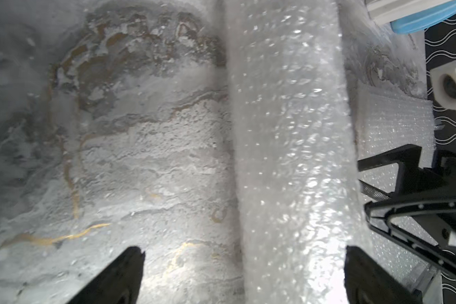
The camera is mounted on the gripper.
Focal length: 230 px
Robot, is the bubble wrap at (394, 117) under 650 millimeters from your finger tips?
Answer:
yes
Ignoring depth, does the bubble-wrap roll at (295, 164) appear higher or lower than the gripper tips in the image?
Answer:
higher
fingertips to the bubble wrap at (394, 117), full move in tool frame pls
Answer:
275 millimeters right, 82 millimeters down, 333 millimeters forward
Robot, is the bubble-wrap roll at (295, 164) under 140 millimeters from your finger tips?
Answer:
yes
